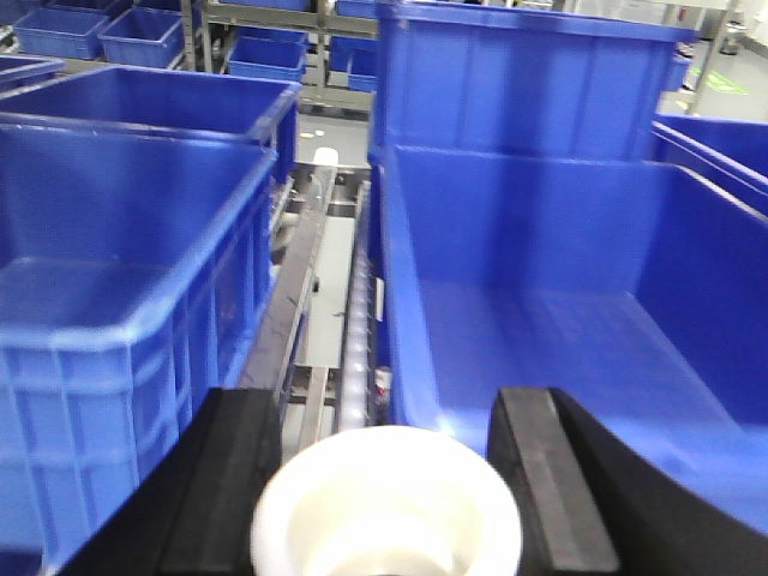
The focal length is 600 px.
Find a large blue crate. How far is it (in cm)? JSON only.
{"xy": [135, 240], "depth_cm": 73.5}
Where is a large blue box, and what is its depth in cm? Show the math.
Location: (484, 78)
Opposite edges: (379, 77), (663, 88)
Span in pixels = sqrt((663 - 379)**2 + (88 - 77)**2) = 284 px
Physical span ~ 32.4 cm
Depth = focal length * physical span / span in pixels = 600 * 32.4 / 284 = 68.5 cm
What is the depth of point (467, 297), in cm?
72.4
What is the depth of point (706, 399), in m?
0.586
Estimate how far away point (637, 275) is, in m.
0.743
